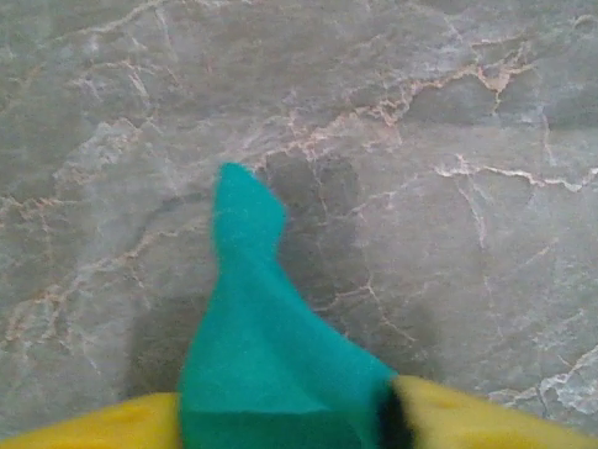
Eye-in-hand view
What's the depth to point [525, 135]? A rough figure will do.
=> That's 4 inches.
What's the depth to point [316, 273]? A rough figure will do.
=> That's 4 inches.
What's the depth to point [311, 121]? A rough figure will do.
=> That's 4 inches.
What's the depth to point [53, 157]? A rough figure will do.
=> That's 4 inches.
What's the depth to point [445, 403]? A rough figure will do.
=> That's 3 inches.
